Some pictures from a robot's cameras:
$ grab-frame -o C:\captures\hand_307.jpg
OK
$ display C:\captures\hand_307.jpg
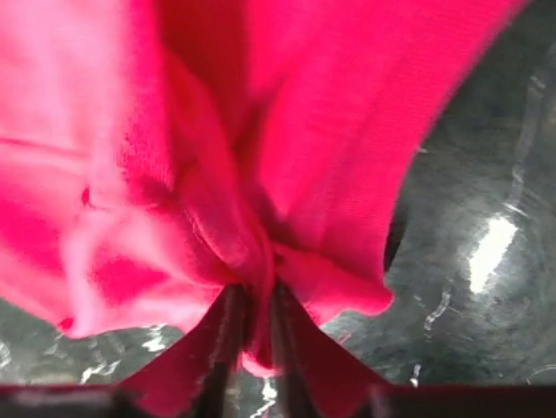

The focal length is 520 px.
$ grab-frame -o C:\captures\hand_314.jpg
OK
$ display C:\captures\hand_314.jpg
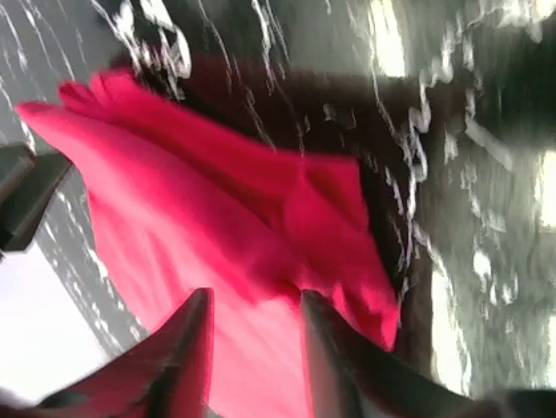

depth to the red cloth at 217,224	20 cm
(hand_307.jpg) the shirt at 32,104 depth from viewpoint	13 cm
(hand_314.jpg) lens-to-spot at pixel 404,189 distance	18 cm
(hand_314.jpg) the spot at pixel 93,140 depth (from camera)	24 cm
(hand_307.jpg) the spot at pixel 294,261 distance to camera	14 cm
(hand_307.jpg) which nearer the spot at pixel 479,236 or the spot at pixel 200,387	the spot at pixel 200,387
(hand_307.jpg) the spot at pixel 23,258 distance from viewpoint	16 cm
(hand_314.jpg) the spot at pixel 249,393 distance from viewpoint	27 cm
